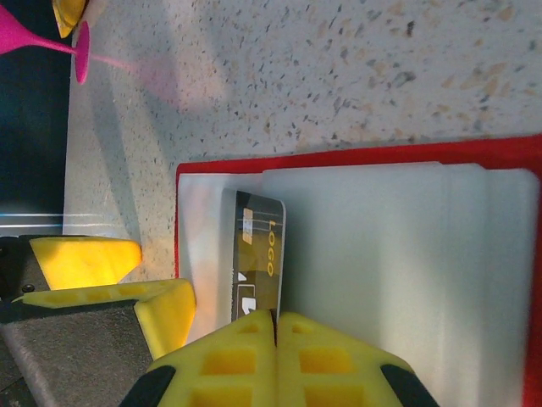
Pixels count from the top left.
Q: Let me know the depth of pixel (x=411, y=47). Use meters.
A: 0.080 meters
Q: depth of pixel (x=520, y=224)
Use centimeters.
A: 6.1 centimeters
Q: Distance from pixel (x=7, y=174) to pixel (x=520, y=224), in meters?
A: 0.644 meters
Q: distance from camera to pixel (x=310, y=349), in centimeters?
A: 7.1 centimeters
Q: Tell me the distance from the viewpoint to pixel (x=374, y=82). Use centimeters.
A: 8.8 centimeters
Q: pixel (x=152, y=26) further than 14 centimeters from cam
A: yes
